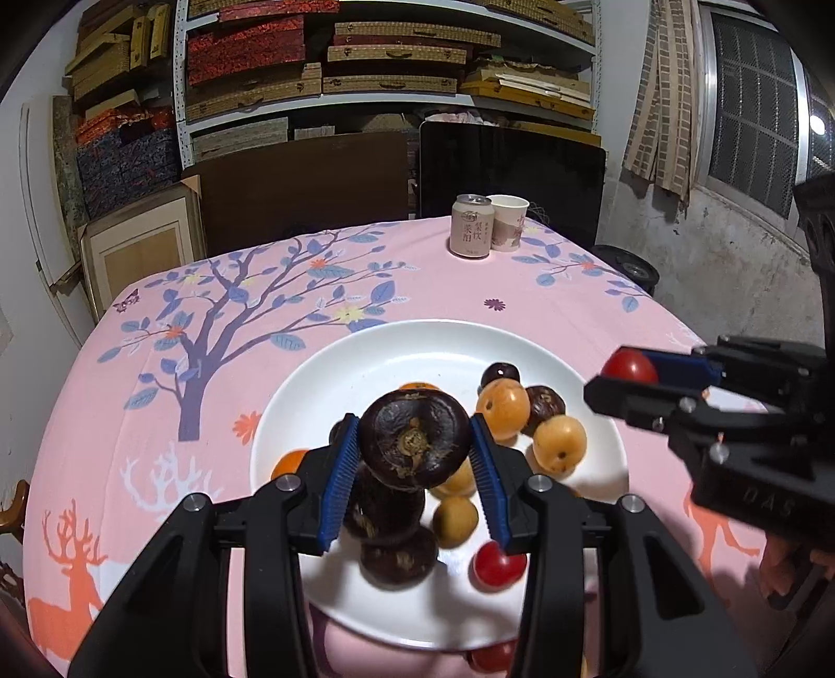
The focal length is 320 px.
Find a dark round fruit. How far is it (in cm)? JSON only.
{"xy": [416, 436], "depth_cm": 10.6}
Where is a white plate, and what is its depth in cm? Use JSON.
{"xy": [442, 613], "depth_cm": 13.2}
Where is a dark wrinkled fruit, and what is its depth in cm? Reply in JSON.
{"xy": [546, 403], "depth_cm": 22.6}
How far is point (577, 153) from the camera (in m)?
1.189
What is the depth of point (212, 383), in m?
0.268
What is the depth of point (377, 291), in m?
0.399
